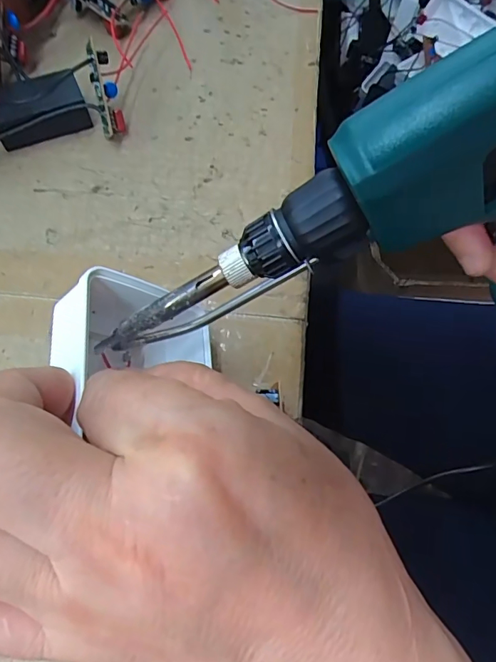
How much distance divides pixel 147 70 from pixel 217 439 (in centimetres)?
25.7

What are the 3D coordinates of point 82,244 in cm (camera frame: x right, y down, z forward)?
(-8.0, -4.2, 22.3)

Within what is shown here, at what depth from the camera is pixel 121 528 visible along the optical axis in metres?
0.091

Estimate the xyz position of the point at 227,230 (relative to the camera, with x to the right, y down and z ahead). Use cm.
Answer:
(-1.0, -4.9, 22.6)

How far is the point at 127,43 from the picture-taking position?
28.6 cm

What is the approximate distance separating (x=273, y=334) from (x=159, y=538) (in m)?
0.121

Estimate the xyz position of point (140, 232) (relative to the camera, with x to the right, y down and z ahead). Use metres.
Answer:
(-0.053, -0.048, 0.226)

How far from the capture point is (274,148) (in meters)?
0.249

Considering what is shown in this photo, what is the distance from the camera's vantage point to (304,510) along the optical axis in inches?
4.11

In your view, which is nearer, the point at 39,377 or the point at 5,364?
the point at 39,377

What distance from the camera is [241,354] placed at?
19.7 cm

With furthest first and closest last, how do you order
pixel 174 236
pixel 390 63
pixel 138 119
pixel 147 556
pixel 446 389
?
1. pixel 390 63
2. pixel 446 389
3. pixel 138 119
4. pixel 174 236
5. pixel 147 556

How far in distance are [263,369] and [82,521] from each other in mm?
113

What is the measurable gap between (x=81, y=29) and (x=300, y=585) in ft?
1.091

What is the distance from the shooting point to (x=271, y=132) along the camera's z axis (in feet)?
0.832

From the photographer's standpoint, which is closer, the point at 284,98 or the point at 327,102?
the point at 284,98

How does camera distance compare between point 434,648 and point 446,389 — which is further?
point 446,389

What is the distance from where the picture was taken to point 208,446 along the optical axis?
0.096 metres

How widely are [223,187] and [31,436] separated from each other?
17.4cm

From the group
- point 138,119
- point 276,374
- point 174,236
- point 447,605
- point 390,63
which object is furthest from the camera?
point 390,63

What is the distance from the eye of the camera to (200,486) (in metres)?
0.091

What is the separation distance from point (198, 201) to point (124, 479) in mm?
170

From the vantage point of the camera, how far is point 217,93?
0.879ft
